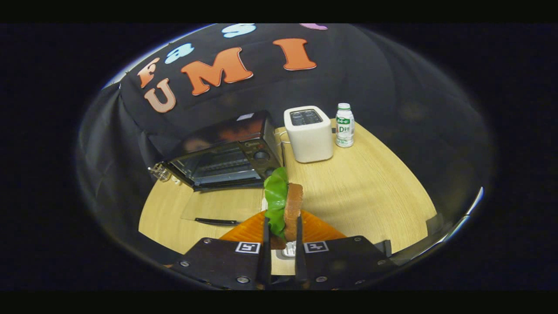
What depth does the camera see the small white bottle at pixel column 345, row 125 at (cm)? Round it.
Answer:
39
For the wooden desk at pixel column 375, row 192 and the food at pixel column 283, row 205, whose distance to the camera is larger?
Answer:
wooden desk
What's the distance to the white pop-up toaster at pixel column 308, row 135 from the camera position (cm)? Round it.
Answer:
35
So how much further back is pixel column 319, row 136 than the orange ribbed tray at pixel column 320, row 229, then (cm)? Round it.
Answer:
26
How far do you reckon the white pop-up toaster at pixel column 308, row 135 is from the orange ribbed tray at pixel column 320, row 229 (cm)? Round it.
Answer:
30
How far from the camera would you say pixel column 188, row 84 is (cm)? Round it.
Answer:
54
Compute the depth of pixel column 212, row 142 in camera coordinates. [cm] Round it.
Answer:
33
